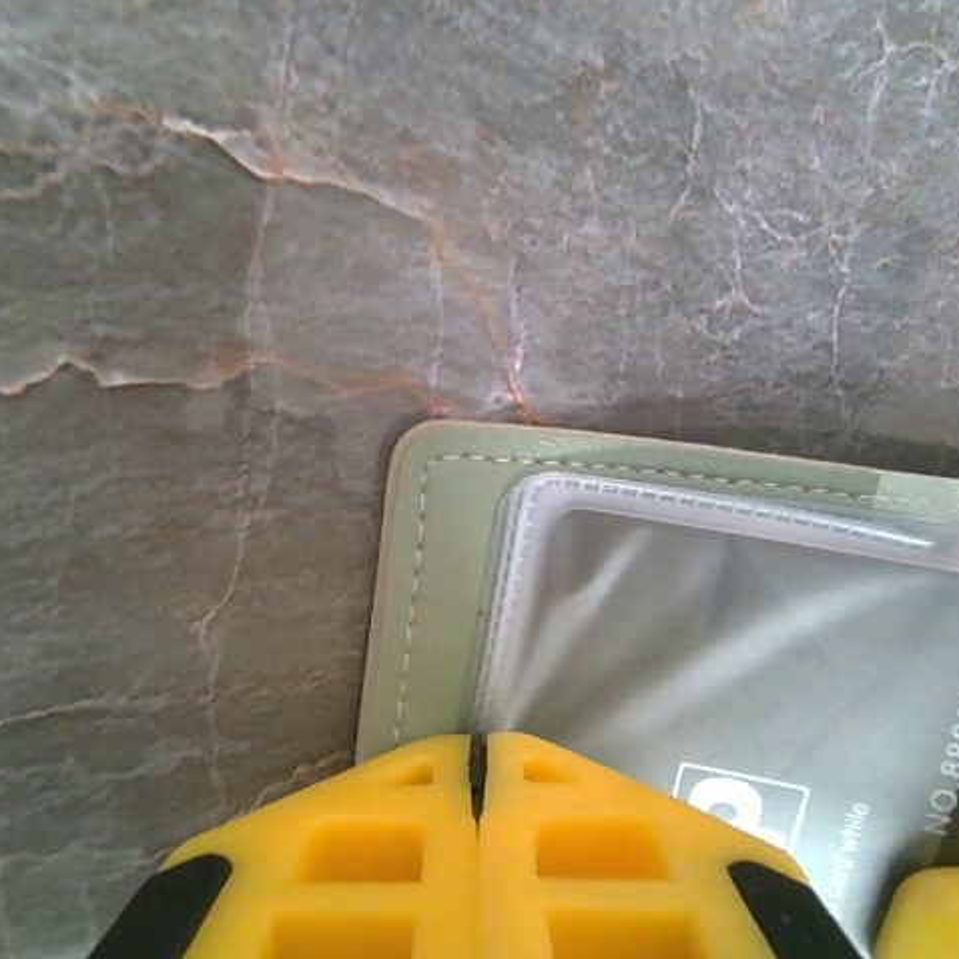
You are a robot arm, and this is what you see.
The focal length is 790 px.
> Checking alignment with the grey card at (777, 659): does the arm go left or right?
right
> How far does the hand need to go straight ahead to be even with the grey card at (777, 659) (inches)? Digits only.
0.3
